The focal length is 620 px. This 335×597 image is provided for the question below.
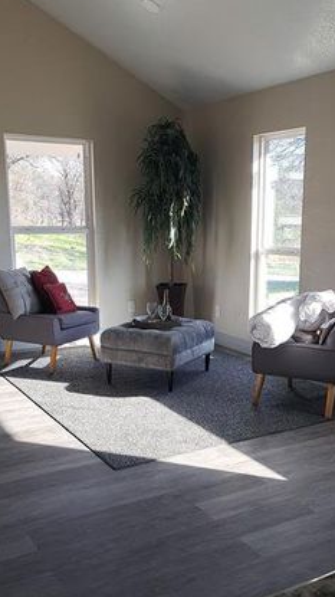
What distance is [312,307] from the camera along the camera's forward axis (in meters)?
4.28

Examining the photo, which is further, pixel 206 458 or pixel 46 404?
pixel 46 404

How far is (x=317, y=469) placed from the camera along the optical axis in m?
3.22

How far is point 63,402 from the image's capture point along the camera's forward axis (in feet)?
14.3

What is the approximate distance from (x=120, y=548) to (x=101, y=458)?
918 mm

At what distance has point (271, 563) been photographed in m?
2.35

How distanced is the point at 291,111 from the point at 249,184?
2.61ft

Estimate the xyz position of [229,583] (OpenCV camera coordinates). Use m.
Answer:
(0.23, 1.06, 2.22)

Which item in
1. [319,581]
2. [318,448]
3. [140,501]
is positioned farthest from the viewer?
[318,448]

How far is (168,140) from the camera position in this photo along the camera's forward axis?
5.99 meters

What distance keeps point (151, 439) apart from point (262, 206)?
284 cm

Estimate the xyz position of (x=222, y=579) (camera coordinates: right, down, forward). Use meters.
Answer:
(0.20, 1.05, 2.25)

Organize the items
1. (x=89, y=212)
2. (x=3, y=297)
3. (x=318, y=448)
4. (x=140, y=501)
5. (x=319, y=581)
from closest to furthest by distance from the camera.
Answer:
(x=319, y=581), (x=140, y=501), (x=318, y=448), (x=3, y=297), (x=89, y=212)

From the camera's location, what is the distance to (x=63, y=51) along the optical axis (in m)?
5.99

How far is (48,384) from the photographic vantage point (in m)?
4.79

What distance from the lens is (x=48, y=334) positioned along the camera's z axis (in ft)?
16.5

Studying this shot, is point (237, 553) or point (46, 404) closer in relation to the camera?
point (237, 553)

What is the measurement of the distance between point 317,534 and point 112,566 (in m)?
0.87

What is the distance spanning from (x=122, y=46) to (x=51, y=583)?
491cm

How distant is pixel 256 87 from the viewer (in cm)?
551

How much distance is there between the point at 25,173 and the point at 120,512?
4.11 m

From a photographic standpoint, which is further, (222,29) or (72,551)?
(222,29)

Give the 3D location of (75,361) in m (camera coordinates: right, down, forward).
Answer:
(-0.82, 0.57, 5.55)
